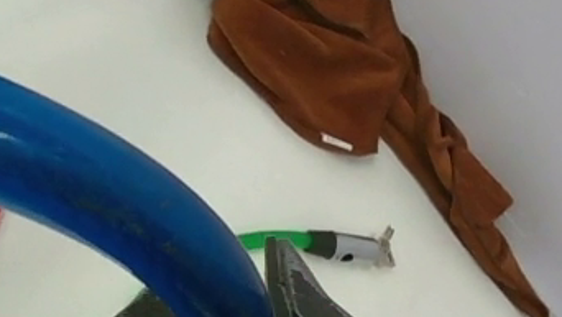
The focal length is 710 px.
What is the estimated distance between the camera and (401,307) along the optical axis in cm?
56.4

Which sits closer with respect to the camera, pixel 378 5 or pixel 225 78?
pixel 225 78

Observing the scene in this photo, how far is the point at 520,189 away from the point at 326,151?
189mm

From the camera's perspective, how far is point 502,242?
64.4 cm

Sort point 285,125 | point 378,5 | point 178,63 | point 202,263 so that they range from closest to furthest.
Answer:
1. point 202,263
2. point 178,63
3. point 285,125
4. point 378,5

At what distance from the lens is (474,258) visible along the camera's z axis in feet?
2.070

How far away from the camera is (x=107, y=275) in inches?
17.28

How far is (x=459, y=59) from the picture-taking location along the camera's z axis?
2.023 feet

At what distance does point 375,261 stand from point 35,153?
1.631 ft

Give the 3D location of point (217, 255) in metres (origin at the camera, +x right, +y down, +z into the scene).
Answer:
(-0.008, 0.013, 0.092)

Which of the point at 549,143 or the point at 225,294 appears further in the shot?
the point at 549,143

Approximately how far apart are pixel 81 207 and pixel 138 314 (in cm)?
2.6

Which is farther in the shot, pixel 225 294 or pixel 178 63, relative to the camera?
pixel 178 63

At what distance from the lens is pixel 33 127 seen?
75 millimetres

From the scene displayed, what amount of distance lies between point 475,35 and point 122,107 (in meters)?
0.298

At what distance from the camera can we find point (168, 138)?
0.504m

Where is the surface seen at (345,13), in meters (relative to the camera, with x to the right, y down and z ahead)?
(0.053, -0.120, 0.599)

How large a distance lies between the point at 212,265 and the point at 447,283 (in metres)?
0.539

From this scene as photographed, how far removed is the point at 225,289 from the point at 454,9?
0.545m

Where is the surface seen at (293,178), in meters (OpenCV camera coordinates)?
(0.009, 0.015, 0.553)

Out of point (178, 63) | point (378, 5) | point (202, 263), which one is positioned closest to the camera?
point (202, 263)

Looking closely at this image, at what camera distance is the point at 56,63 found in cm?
47.8

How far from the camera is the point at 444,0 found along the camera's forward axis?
599 millimetres
